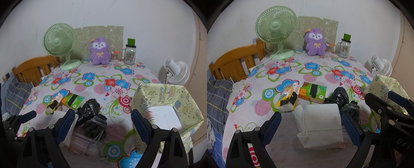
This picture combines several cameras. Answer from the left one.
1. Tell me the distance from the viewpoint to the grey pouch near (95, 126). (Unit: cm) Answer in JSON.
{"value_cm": 17.2}
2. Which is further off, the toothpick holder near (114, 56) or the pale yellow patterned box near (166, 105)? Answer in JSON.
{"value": "toothpick holder"}
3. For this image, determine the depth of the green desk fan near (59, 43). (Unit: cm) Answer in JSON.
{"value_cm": 35.2}
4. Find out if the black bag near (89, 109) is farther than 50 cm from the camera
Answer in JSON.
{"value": false}
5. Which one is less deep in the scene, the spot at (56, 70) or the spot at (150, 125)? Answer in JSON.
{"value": "spot at (150, 125)"}
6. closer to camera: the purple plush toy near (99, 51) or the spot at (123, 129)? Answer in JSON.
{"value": "spot at (123, 129)"}
